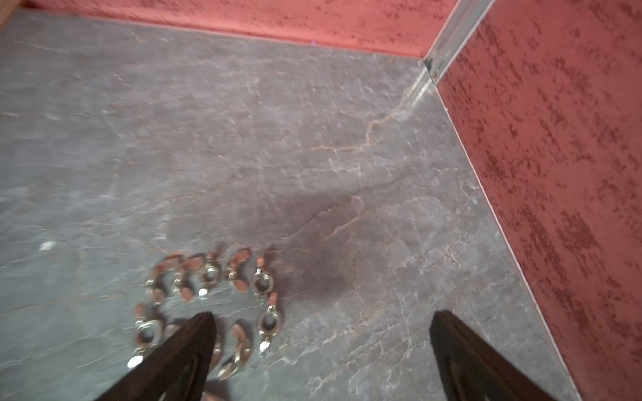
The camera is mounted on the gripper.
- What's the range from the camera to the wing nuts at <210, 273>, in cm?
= 20.1
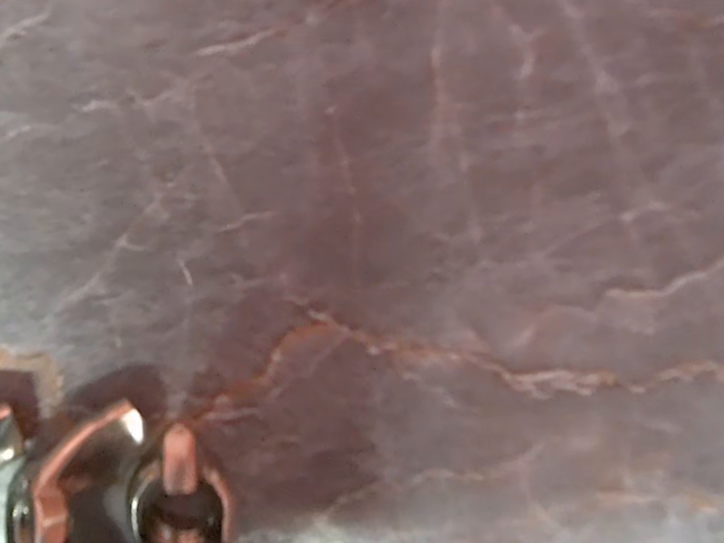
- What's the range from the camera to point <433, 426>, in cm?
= 10.6
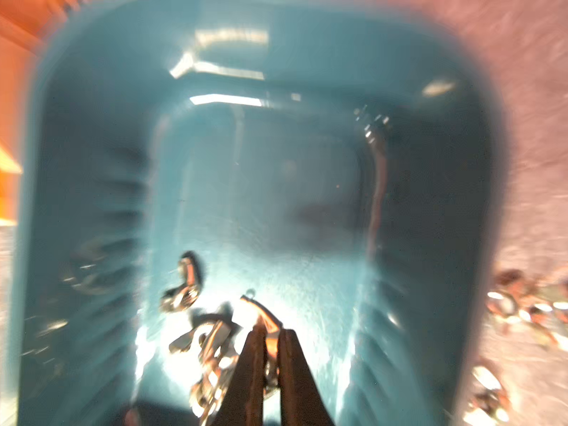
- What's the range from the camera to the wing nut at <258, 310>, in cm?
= 14.8
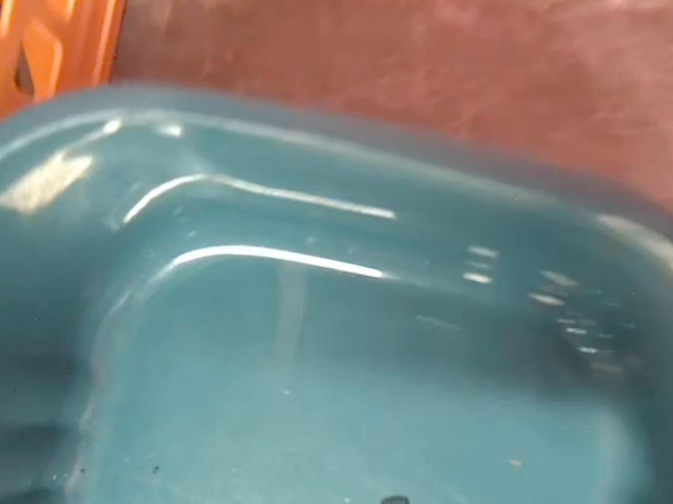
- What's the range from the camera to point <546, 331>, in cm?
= 16.4
